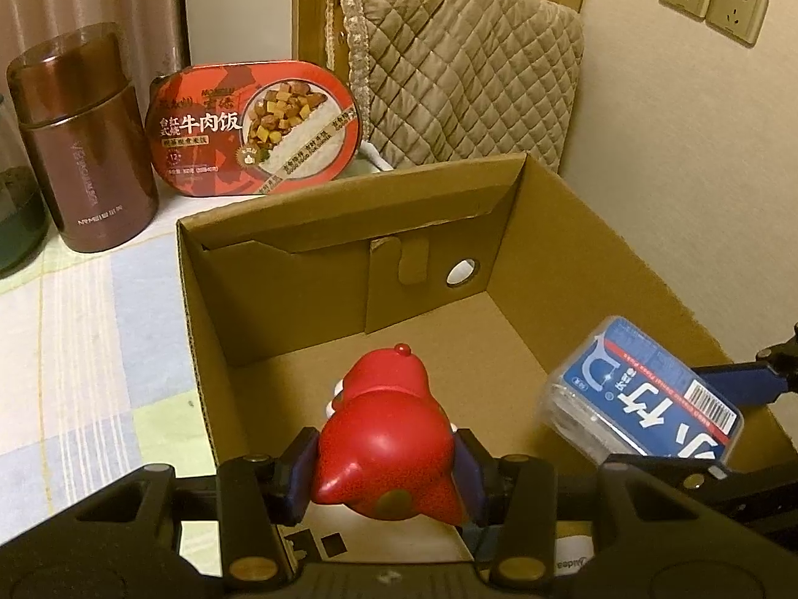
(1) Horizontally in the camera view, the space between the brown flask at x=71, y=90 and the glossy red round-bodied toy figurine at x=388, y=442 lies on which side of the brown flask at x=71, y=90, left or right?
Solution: right
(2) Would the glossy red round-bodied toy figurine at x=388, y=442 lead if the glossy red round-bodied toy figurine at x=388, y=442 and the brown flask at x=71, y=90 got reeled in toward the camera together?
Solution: yes
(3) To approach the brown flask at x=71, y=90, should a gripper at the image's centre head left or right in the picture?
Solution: left
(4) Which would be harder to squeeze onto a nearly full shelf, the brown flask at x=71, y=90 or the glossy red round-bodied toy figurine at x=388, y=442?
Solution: the brown flask
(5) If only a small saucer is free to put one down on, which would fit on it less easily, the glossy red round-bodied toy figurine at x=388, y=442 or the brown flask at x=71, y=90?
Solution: the brown flask
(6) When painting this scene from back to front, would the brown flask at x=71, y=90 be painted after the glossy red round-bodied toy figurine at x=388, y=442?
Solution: no
